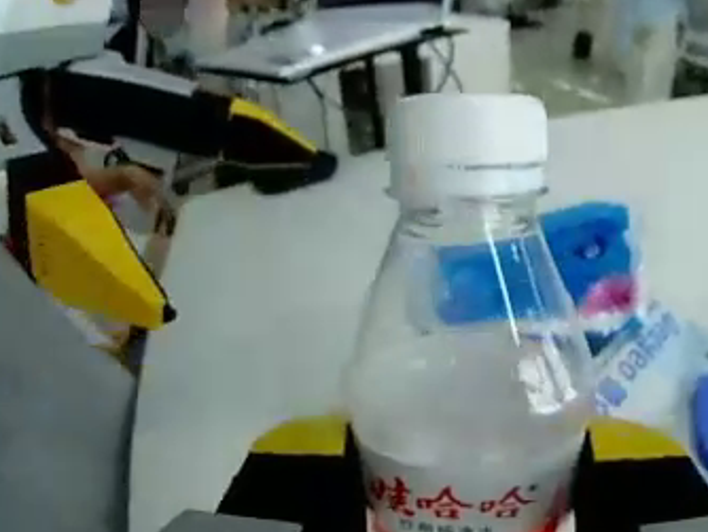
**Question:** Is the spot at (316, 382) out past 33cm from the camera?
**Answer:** No.

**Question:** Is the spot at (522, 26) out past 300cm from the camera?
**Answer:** Yes.

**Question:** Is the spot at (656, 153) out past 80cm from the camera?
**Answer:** No.

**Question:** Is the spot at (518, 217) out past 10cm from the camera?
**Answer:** No.

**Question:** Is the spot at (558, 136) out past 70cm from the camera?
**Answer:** No.

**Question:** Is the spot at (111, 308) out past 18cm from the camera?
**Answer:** No.

